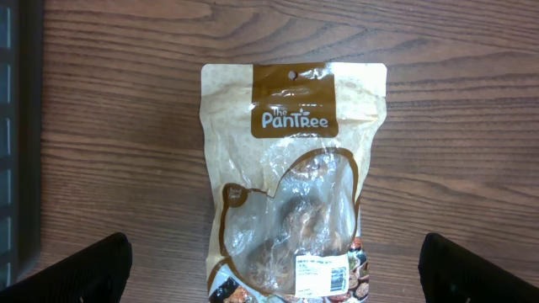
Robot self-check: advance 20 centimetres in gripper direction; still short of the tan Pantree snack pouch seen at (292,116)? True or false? false
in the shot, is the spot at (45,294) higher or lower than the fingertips lower
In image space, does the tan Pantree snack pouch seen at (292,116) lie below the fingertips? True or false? false
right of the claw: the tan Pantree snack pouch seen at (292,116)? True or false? true
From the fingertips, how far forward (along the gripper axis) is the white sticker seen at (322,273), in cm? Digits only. 9.4
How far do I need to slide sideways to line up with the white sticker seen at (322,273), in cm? right 4.6
